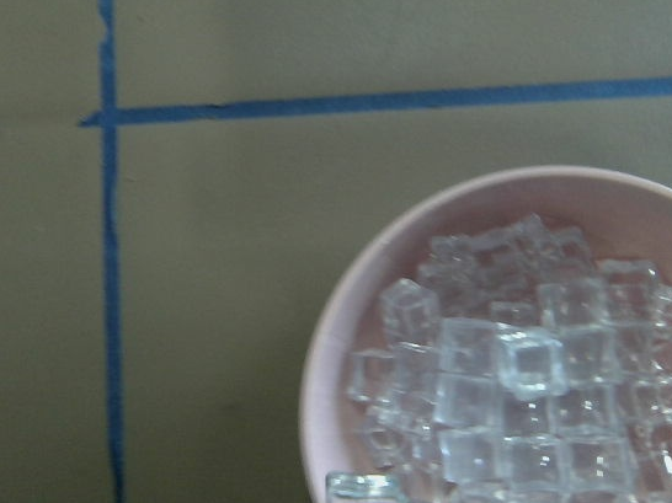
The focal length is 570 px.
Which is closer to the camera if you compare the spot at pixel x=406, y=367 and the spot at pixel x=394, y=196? spot at pixel x=406, y=367
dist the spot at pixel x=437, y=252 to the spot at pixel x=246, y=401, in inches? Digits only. 5.6
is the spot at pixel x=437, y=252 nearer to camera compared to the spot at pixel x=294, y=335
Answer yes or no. yes
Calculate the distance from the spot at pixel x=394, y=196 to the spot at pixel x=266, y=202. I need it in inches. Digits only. 2.9
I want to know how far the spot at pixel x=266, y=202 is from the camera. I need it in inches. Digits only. 13.0
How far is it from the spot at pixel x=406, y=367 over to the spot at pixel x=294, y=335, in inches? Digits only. 3.2
